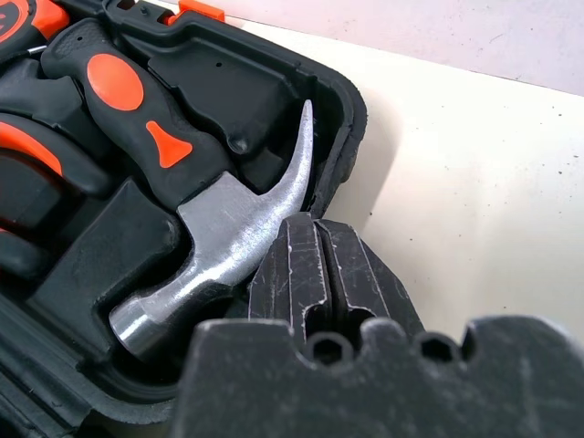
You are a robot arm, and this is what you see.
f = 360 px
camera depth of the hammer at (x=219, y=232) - 4.5 inches
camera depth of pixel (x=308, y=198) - 4.6 inches
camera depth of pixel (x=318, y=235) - 3.7 inches
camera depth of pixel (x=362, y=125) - 5.3 inches
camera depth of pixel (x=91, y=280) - 4.2 inches
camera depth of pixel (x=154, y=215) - 4.4 inches
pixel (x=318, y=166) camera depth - 5.5 inches
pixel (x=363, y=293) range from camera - 2.7 inches
